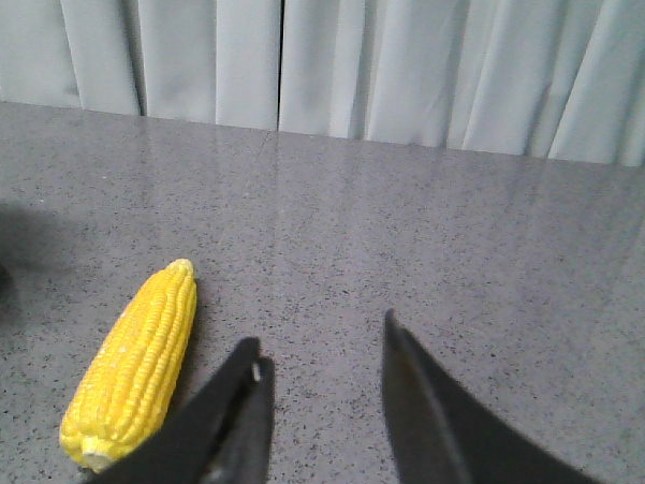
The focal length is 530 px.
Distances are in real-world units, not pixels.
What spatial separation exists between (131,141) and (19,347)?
1.221 feet

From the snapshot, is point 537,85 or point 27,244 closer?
point 27,244

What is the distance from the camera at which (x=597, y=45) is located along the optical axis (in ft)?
2.211

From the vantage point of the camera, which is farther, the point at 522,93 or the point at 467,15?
the point at 522,93

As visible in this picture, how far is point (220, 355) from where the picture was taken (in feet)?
1.249

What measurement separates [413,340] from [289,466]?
241 mm

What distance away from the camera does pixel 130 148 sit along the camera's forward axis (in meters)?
0.660

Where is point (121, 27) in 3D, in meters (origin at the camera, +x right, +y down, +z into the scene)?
(-0.263, -0.282, 0.688)

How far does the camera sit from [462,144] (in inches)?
29.92

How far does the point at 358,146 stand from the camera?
0.734m

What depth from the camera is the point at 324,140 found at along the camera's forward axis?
74.2cm

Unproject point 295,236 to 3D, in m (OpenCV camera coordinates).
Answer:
(-0.027, -0.005, 0.521)

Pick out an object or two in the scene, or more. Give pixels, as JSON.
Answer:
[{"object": "corn", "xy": [136, 358]}]

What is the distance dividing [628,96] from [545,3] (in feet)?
0.583

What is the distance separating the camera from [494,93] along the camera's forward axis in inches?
28.20

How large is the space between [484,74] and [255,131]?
12.54 inches

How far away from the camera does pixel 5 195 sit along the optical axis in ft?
1.769

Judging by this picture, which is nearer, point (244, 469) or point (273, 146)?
point (244, 469)
